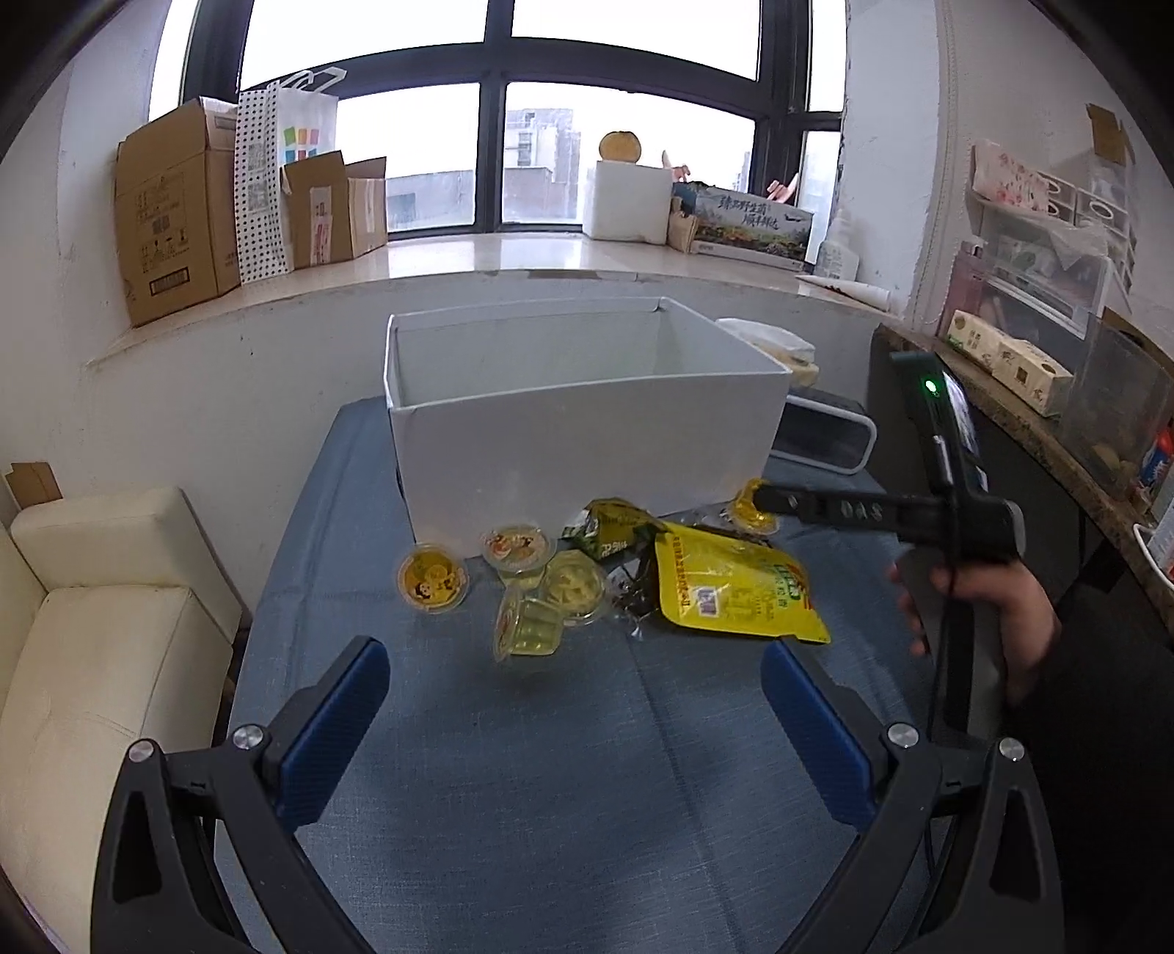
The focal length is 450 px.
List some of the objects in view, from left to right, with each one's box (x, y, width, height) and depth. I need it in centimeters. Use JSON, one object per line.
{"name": "cardboard box", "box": [282, 151, 106, 118], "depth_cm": 56.9}
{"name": "white box", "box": [385, 297, 405, 260], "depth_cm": 25.0}
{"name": "green snack packet", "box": [561, 498, 104, 63], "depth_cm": 27.3}
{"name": "white box", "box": [583, 160, 89, 85], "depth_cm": 76.0}
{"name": "yellow snack bag", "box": [655, 523, 176, 121], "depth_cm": 26.1}
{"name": "cardboard box", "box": [666, 196, 32, 57], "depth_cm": 75.5}
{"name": "cardboard box", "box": [674, 183, 139, 88], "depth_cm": 75.7}
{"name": "white plastic bottle", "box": [814, 208, 45, 73], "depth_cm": 71.0}

